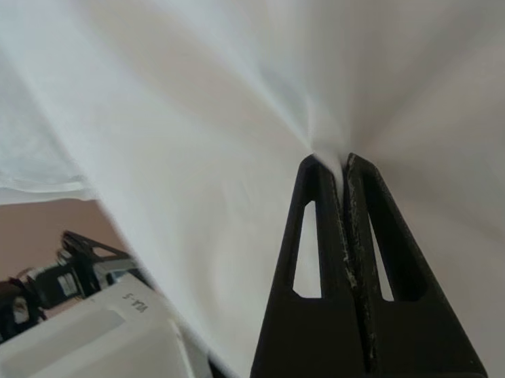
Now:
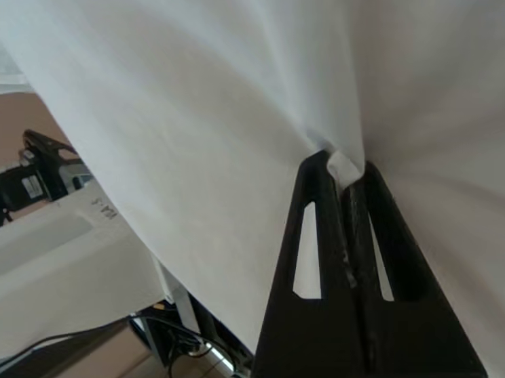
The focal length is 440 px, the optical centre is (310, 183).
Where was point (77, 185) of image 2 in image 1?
[110, 281]
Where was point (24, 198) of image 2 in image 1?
[59, 296]
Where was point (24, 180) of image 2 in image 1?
[60, 278]
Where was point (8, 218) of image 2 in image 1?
[43, 316]
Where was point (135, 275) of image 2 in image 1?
[163, 367]
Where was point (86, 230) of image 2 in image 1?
[118, 324]
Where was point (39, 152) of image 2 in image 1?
[76, 251]
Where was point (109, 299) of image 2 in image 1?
out of view
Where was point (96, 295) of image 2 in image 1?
out of view
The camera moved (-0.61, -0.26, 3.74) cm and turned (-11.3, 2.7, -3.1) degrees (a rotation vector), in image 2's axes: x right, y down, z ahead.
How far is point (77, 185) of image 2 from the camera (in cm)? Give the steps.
Match in image 1: (110, 281)
Lens distortion: small
Without the rotation = (110, 281) rotated by (11.3, -2.7, 3.1) degrees = (86, 182)
Disparity in x = 86 - 77 = 9 px, too small to triangulate
Depth ~ 64.6 cm
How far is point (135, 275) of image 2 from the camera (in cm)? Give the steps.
Match in image 1: (163, 367)
Lens distortion: small
Without the rotation = (163, 367) rotated by (11.3, -2.7, 3.1) degrees = (142, 266)
Disparity in y = 266 - 275 = -9 px, too small to triangulate
Depth ~ 54.8 cm
